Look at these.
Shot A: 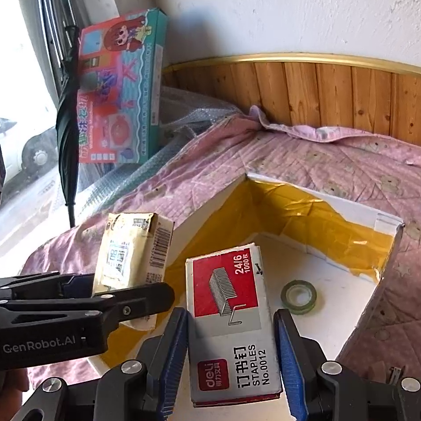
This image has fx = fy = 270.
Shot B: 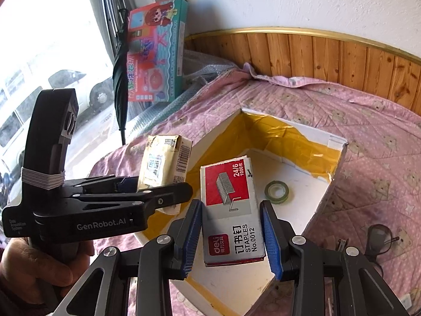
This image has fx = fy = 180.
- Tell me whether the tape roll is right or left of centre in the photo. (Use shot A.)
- Right.
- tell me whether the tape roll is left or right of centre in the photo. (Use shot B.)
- Right.
